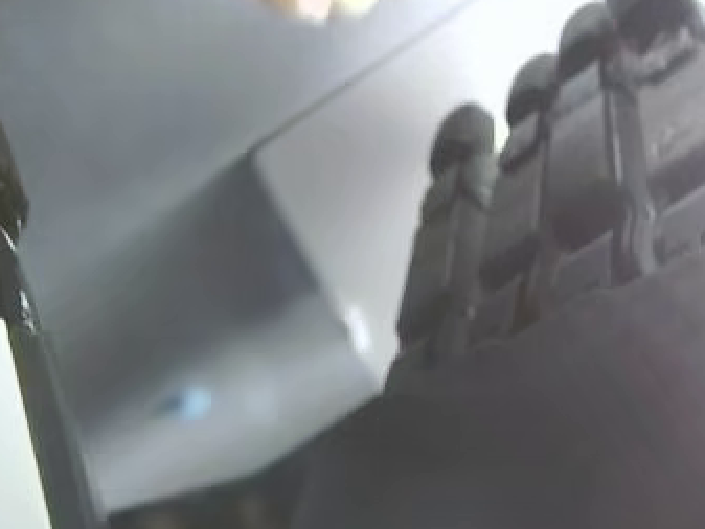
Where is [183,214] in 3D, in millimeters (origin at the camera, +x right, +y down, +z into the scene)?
(-60, -18, 258)

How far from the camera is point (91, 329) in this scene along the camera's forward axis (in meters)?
0.307

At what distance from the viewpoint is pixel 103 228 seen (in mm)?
244

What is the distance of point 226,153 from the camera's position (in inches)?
9.32

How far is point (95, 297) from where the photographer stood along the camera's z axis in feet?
0.932

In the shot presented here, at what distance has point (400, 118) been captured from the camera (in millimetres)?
225

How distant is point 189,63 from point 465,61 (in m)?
0.087

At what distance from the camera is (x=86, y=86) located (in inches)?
7.15

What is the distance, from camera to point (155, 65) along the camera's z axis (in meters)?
0.186

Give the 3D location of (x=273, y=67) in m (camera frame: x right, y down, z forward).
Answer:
(-0.023, -0.059, 0.208)

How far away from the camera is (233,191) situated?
10.22 inches

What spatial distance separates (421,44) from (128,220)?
11.5cm

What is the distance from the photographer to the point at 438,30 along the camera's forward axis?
0.225 metres

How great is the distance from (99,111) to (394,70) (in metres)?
0.091

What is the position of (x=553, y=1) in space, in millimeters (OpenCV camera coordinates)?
(65, -87, 214)
